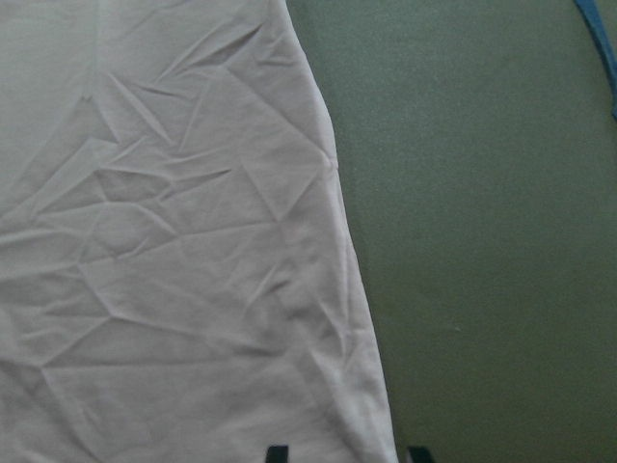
[request] Give the depth of the surface at (497, 192) relative to the camera.
(A) 18.7 centimetres (B) 10.9 centimetres
[reply] A
[request] Give the depth of the surface at (389, 182) relative to the camera.
(A) 33.6 centimetres (B) 19.2 centimetres
[reply] B
[request] Give the depth of the surface at (356, 192) relative to the camera.
(A) 27.1 centimetres (B) 19.1 centimetres
[reply] B
[request] Give the depth of the surface at (310, 104) relative to the camera.
(A) 20.2 centimetres (B) 11.0 centimetres (C) 67.8 centimetres (D) 37.0 centimetres
[reply] A
[request] Give the depth of the surface at (463, 431) relative to the camera.
(A) 15.9 centimetres (B) 9.3 centimetres
[reply] A
[request] Give the depth of the surface at (299, 129) relative to the camera.
(A) 12.5 centimetres (B) 19.9 centimetres
[reply] B
